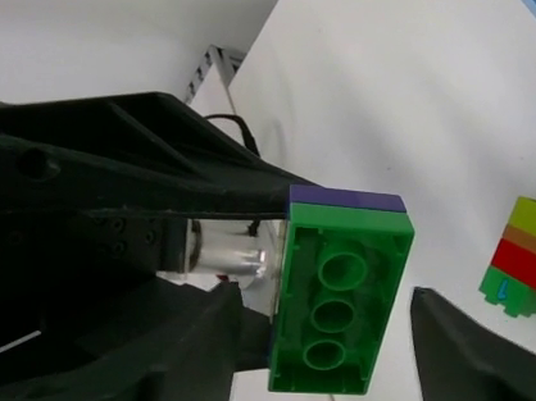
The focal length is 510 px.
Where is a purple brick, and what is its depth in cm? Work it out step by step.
Location: (313, 195)
Endpoints: (289, 193), (403, 203)
Apparent span = √((403 − 289)² + (203 − 193)²) = 114 px
Physical span ≈ 3.1 cm
Distance = focal length × physical span / apparent span = 510 × 3.1 / 114 = 13.9 cm
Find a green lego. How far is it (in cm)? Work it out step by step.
Location: (344, 259)
Endpoints: (280, 294), (389, 309)
Apparent span = √((389 − 280)² + (309 − 294)²) = 110 px
Physical span ≈ 3.1 cm
Distance = focal length × physical span / apparent span = 510 × 3.1 / 110 = 14.4 cm
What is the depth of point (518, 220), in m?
0.313
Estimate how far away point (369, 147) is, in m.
0.470
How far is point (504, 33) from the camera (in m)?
0.369
